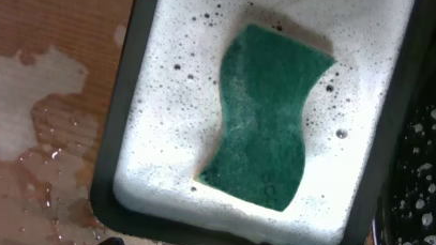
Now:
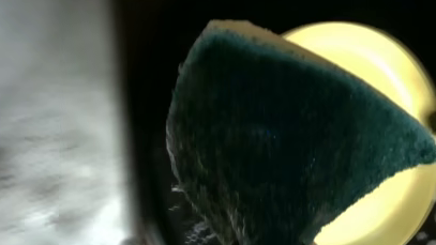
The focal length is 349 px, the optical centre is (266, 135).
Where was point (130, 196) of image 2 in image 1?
[367, 160]
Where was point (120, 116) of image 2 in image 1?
[385, 96]
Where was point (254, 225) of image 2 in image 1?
moved
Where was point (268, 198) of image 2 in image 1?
moved
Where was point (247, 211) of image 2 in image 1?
moved
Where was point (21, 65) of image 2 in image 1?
[335, 34]
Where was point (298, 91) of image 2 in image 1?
moved
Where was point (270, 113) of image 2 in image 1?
moved
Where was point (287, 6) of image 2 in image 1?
out of view
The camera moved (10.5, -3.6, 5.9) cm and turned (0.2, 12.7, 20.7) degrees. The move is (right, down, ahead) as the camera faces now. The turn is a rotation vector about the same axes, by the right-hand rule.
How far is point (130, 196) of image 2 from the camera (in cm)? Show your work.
Match in image 1: (367, 160)
Lens distortion: small
Without the rotation = (367, 160) rotated by (-0.2, -12.7, -20.7) degrees = (291, 138)
Shift in x = 291 - 130 = 161 px
Pixels from centre = 291 - 266 = 25 px
Depth = (focal length × move right - pixels from centre × move ahead) / shift = (349 × 10.5 - 25 × 5.9) / 161 = (3664.5 - 147.5) / 161 = 3517 / 161 = 21.8 cm
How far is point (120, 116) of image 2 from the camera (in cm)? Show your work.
Match in image 1: (385, 96)
Lens distortion: small
Without the rotation = (385, 96) rotated by (-0.2, -12.7, -20.7) degrees = (285, 75)
Shift in x = 285 - 120 = 165 px
Pixels from centre = 285 - 266 = 19 px
Depth = (focal length × move right - pixels from centre × move ahead) / shift = (349 × 10.5 - 19 × 5.9) / 165 = (3664.5 - 112.1) / 165 = 3552.4 / 165 = 21.5 cm
